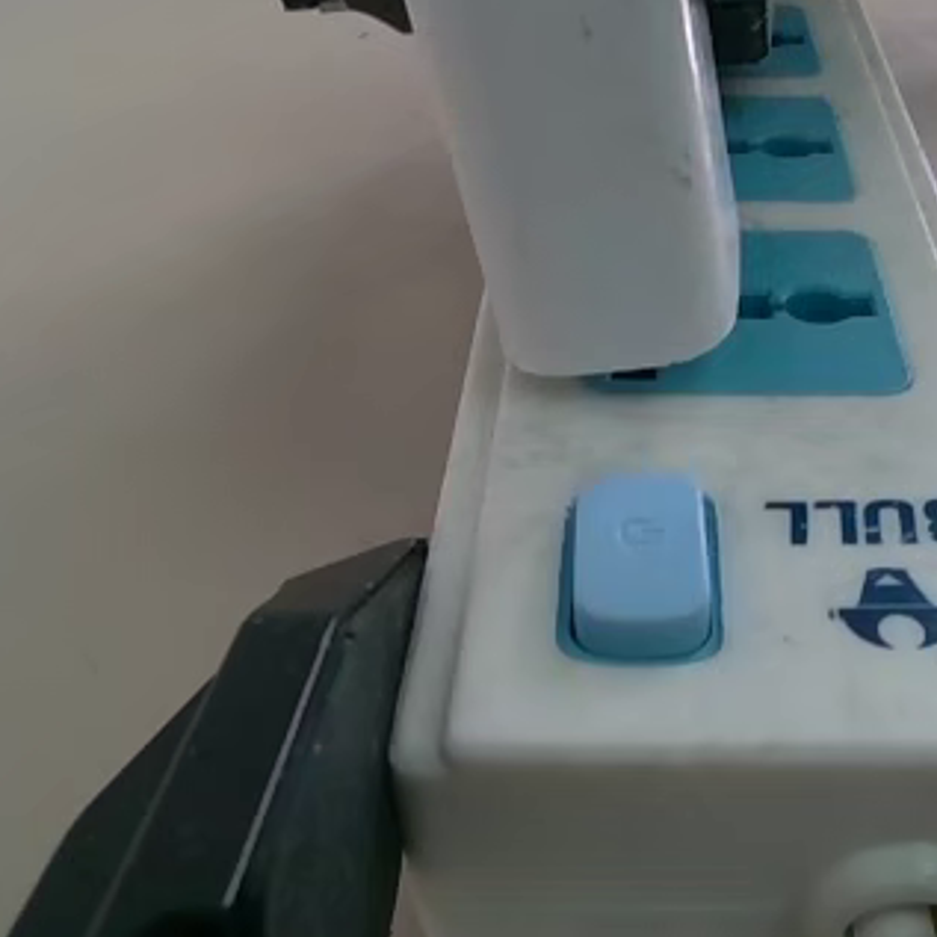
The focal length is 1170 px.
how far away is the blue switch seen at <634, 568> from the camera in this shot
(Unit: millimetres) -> 94 mm
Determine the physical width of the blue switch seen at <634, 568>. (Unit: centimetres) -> 1.2 cm
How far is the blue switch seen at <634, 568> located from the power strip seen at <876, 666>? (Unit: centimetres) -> 2.0 cm
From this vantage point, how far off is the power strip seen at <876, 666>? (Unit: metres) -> 0.090 m
